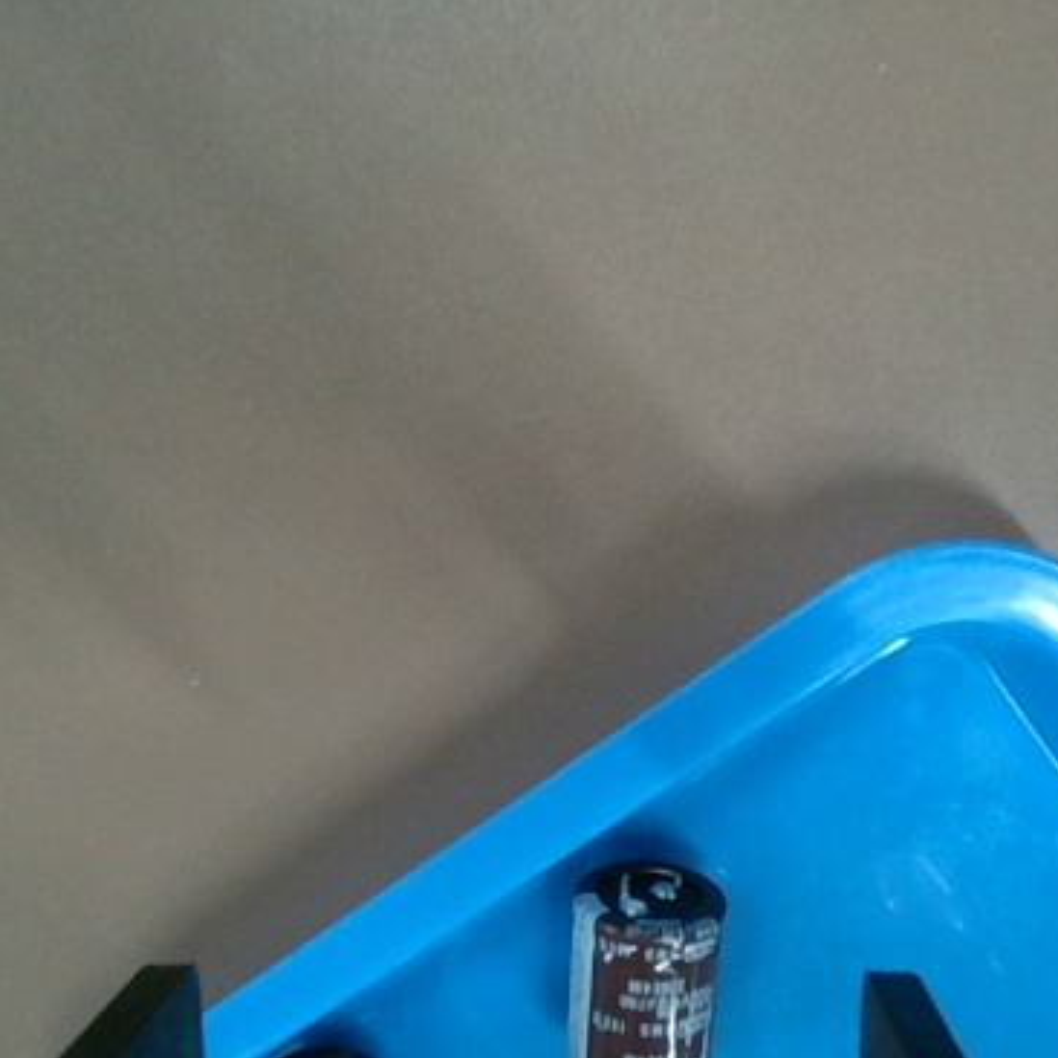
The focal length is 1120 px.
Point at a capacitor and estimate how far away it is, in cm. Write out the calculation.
Pixel: (646, 914)
Edge pixels: (570, 997), (711, 1002)
Apparent span = √((711 - 570)² + (1002 - 997)²) = 141 px
True span ≈ 2.7 cm
Distance from the camera = focal length × true span / apparent span = 1120 × 2.7 / 141 = 21.4 cm
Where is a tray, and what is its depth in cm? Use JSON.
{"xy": [955, 781], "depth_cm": 22.5}
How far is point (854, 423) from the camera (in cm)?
21.4
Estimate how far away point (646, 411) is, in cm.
21.7
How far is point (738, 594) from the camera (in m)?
0.224
